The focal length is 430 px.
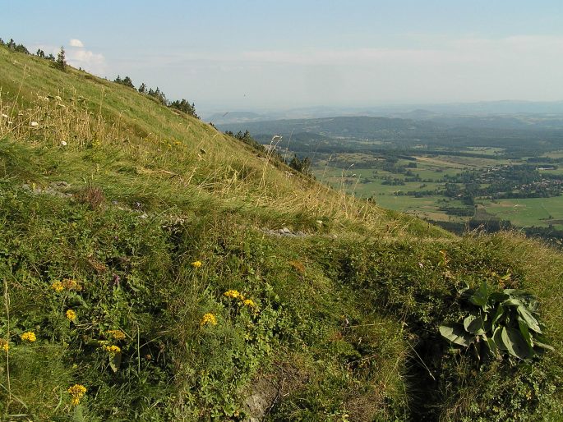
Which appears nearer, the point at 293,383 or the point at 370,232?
the point at 293,383

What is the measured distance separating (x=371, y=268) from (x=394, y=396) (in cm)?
160

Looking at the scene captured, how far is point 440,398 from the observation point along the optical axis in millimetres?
4375

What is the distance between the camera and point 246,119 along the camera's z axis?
51438mm

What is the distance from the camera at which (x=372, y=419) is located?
162 inches

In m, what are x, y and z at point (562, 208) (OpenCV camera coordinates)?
(36.10, -0.26, 54.81)

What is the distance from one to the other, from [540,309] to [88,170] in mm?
6266

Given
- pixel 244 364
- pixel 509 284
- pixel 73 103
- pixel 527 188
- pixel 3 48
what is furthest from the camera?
pixel 527 188

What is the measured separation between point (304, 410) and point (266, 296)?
3.92 feet

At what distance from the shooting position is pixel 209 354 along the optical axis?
145 inches

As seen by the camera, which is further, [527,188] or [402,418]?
[527,188]

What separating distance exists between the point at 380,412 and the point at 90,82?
115 feet

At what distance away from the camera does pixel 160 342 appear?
3.64 metres

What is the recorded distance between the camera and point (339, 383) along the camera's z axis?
13.7ft

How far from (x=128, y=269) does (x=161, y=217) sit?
94 cm

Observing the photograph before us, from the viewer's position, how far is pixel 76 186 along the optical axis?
5426 mm

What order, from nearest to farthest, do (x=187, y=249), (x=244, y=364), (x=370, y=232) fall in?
(x=244, y=364) → (x=187, y=249) → (x=370, y=232)

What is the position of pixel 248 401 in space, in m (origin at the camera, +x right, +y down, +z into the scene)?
(-0.30, 1.73, 3.87)

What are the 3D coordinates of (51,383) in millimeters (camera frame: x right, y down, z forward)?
(-1732, 1296, 3213)

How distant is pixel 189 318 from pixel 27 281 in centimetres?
151

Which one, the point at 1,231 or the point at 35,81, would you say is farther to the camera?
the point at 35,81

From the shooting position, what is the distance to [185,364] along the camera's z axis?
3.53 meters

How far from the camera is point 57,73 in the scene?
96.7ft
